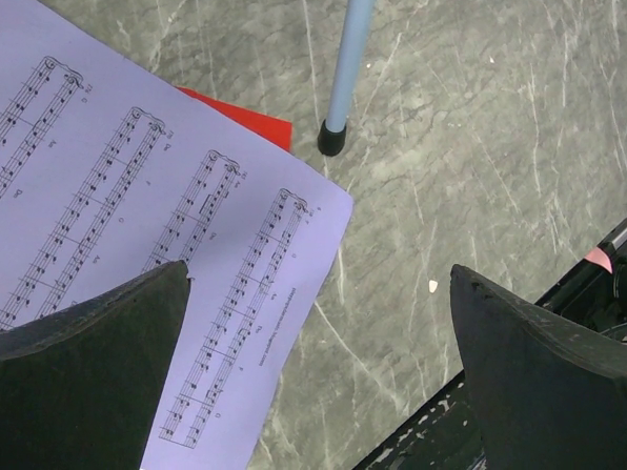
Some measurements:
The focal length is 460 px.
In a horizontally flipped copy of this photo, is the white page seen at (37, 215) to the left or right of the red page seen at (272, 128)?

right

Which side of the white page seen at (37, 215) do I put my fingers on to slide it farther from the gripper, left or right, in the camera view?

right

